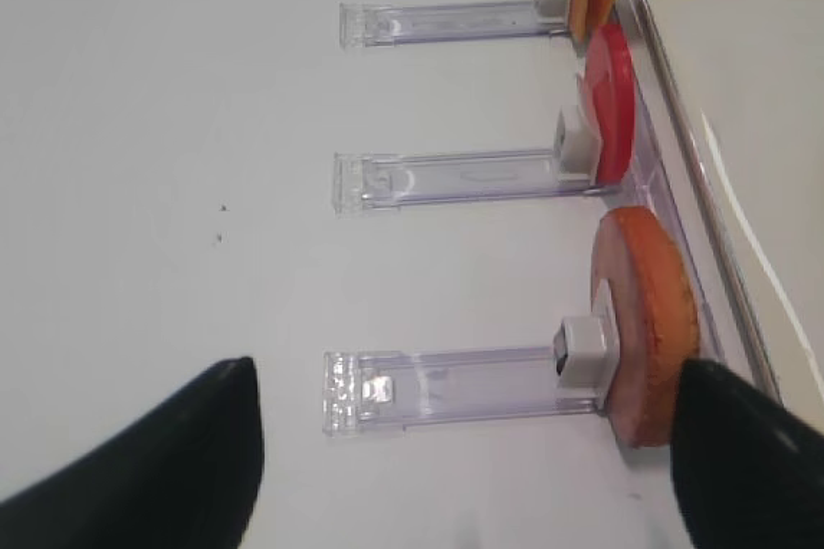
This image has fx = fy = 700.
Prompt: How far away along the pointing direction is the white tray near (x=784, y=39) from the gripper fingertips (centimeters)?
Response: 37.6

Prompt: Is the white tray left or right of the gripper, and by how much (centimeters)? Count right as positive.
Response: 21.6

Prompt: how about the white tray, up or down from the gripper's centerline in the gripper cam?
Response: up

